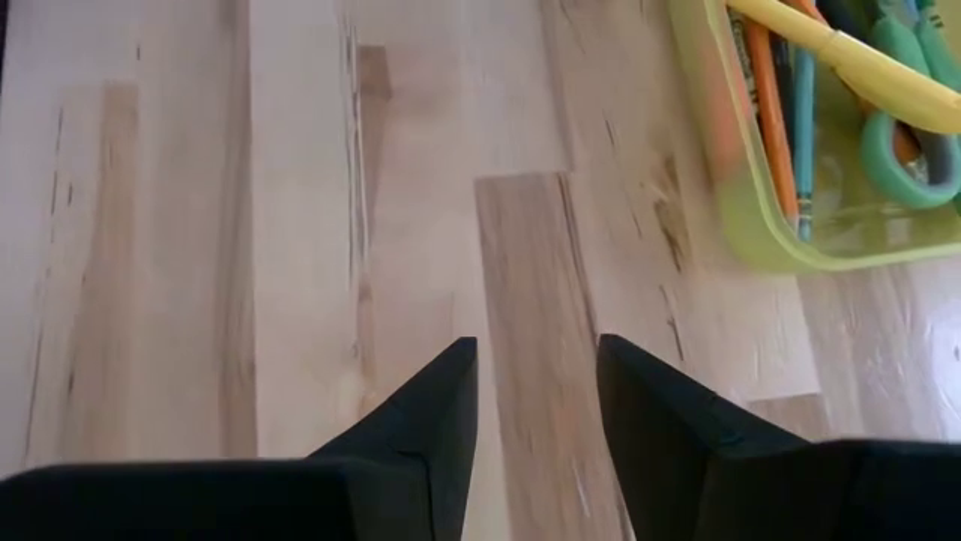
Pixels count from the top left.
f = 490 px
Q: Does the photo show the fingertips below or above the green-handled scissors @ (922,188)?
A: The fingertips appear below the green-handled scissors @ (922,188) in the photo.
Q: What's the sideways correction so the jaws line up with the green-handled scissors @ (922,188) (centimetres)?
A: Approximately 16 cm right.
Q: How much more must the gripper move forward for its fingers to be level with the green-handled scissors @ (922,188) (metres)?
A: The green-handled scissors @ (922,188) is 0.09 m ahead.
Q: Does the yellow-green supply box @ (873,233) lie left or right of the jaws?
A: I'd say right.
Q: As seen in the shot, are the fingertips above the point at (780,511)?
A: Yes.
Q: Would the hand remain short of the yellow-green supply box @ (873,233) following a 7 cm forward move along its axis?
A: yes
